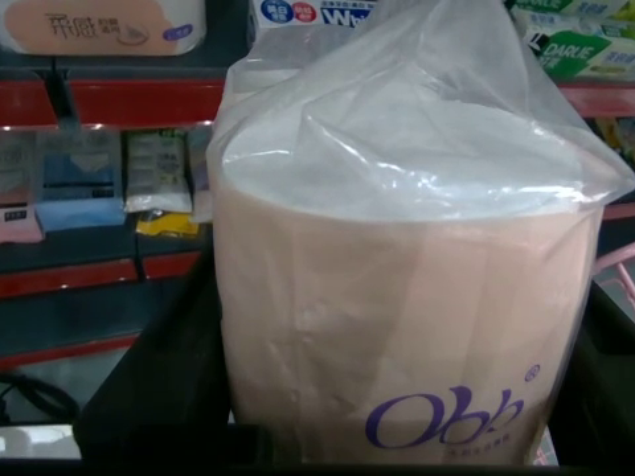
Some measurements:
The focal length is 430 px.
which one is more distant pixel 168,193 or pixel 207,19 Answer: pixel 168,193
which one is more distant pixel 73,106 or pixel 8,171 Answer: pixel 8,171
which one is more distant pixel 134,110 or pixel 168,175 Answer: pixel 168,175
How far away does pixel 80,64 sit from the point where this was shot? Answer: approx. 34.2 cm
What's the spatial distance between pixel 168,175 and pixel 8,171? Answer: approx. 22.4 cm
